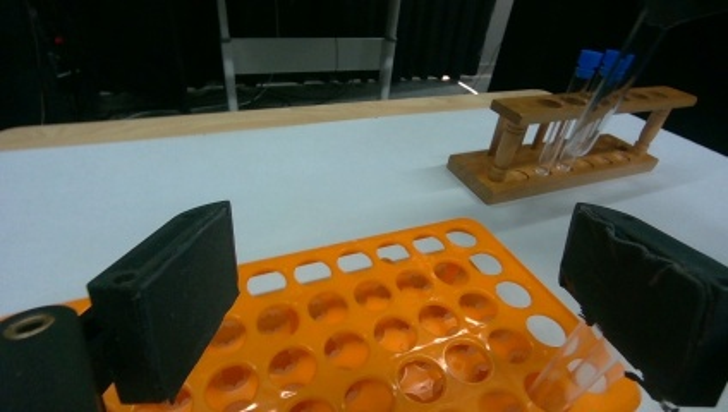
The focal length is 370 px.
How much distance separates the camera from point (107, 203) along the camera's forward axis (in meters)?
0.283

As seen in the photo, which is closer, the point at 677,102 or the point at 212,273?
the point at 212,273

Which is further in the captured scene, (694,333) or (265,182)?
(265,182)

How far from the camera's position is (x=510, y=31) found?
142.9 cm

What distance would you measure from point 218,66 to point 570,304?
2.179 metres

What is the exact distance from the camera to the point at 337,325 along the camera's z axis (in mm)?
160

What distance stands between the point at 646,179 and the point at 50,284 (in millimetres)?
535

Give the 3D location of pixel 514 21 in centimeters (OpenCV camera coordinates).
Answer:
(57.5, -70.2, 140.4)

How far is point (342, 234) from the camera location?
0.282m

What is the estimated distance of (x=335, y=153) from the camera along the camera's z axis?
379 mm

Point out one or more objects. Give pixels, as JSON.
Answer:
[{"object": "clear tube", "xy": [577, 364]}]

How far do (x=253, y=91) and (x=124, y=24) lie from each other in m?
0.701

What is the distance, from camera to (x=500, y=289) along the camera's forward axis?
253 mm

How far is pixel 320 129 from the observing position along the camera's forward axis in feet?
1.382

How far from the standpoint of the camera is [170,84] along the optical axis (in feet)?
5.002

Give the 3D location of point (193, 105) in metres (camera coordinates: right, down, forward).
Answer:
(-0.857, -0.508, 1.872)

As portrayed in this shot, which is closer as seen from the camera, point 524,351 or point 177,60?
point 524,351

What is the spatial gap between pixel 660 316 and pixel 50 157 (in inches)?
16.57
